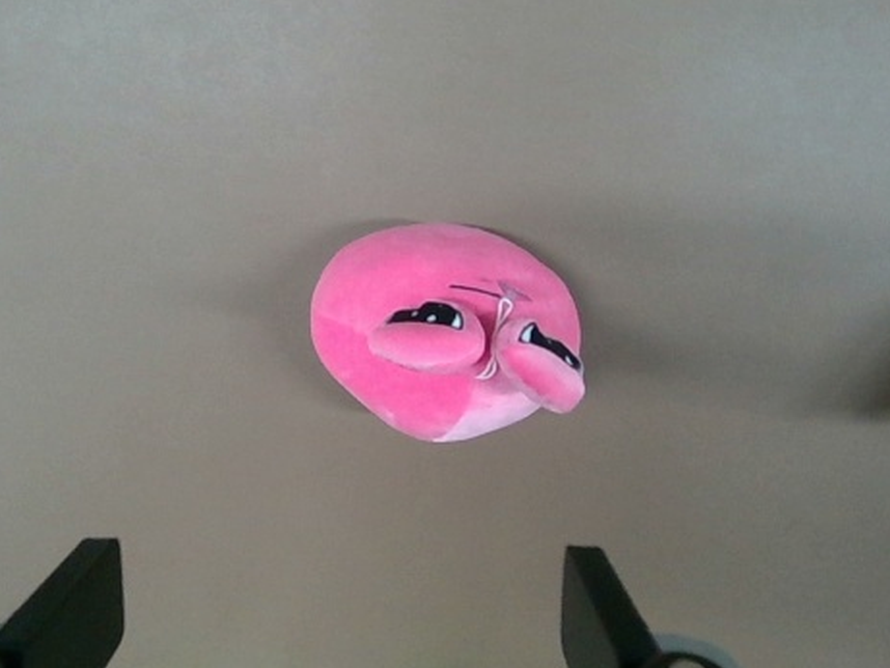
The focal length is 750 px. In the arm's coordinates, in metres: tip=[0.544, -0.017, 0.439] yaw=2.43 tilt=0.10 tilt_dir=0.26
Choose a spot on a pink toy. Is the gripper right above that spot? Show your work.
Pink toy: pixel (446, 329)
Spot straight below the gripper: (396, 346)
Error right in the image ≈ 0.027 m
Error up in the image ≈ 0.009 m
Image right, in the arm's axes = (cos(yaw), sin(yaw)) = (cos(2.43), sin(2.43)) = (-0.757, 0.653)
Image up, in the arm's axes = (-sin(yaw), cos(yaw)) = (-0.653, -0.757)
Move = error right × image right + error up × image up = 0.027 × (-0.757, 0.653) + 0.009 × (-0.653, -0.757) = (-0.026, 0.011) m
Target = tip + move = (0.544, -0.017) + (-0.026, 0.011) = (0.518, -0.006) m
Length of the move = √((-0.026)² + 0.011²) = 0.028 m
Lined up (within 0.02 m)? 0.028 ≥ 0.02, so no
